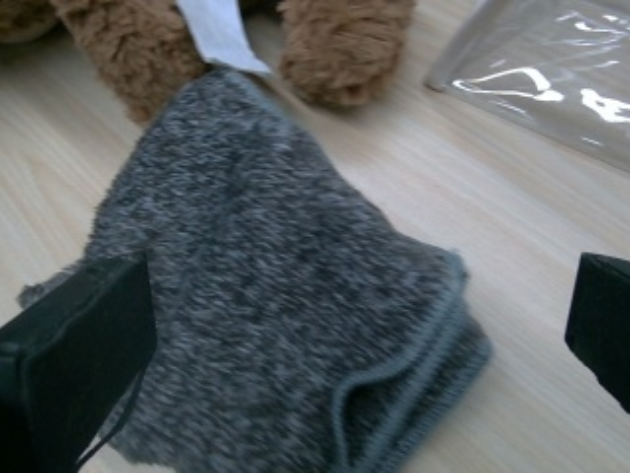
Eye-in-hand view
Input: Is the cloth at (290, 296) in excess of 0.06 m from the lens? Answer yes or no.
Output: yes
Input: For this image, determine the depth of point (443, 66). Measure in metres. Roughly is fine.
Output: 0.23 m
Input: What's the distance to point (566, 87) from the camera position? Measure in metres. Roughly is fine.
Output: 0.22 m
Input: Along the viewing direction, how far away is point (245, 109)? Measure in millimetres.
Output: 185 mm
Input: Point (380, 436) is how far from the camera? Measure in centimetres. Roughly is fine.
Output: 14 cm
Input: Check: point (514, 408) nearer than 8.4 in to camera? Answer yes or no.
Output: yes
